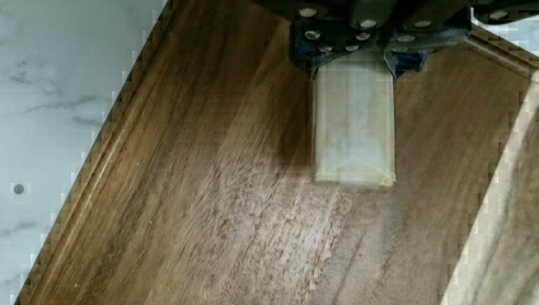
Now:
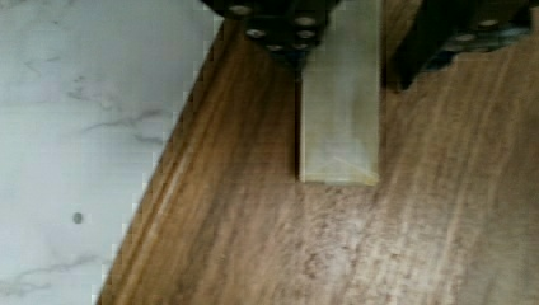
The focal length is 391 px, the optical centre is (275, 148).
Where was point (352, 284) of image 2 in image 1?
[256, 244]
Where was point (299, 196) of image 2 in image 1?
[216, 174]
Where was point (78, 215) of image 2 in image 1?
[19, 186]
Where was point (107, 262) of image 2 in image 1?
[46, 228]
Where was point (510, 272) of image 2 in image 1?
[374, 235]
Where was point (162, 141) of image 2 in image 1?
[99, 122]
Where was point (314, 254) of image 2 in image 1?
[226, 221]
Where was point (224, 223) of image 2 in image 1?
[152, 194]
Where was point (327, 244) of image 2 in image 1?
[237, 213]
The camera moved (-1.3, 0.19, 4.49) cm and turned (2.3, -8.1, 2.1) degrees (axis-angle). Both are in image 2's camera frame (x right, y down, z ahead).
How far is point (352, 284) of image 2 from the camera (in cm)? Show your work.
Match in image 1: (256, 244)
Lens distortion: small
Without the rotation = (256, 244) rotated by (-2.3, 8.1, -2.1) degrees = (315, 261)
Shift in x = 315 - 352 = -37 px
Pixels from centre = 315 - 275 = 40 px
Depth = (focal length · move right - pixels from centre · move ahead) / shift = (391 · (-1.3) - 40 · 4.49) / (-37) = (-508.3 - 179.6) / (-37) = -687.9 / (-37) = 18.6 cm
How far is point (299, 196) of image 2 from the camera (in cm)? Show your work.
Match in image 1: (216, 174)
Lens distortion: small
Without the rotation = (216, 174) rotated by (-2.3, 8.1, -2.1) degrees = (273, 191)
Shift in x = 273 - 299 = -26 px
Pixels from centre = 273 - 275 = -2 px
Depth = (focal length · move right - pixels from centre · move ahead) / shift = (391 · (-1.3) - (-2) · 4.49) / (-26) = (-508.3 - (-8.98)) / (-26) = -499.32 / (-26) = 19.2 cm
